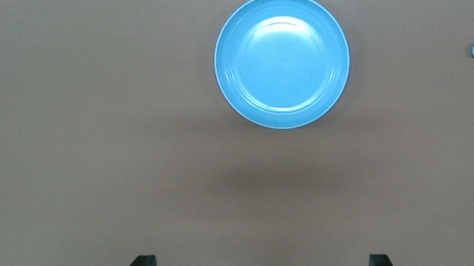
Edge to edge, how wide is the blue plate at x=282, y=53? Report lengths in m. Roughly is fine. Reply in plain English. The real-world width of the blue plate at x=282, y=53 is close to 0.20 meters.
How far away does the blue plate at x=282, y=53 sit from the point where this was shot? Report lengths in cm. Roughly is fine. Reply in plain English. From where the picture was taken, the blue plate at x=282, y=53 is about 54 centimeters away.
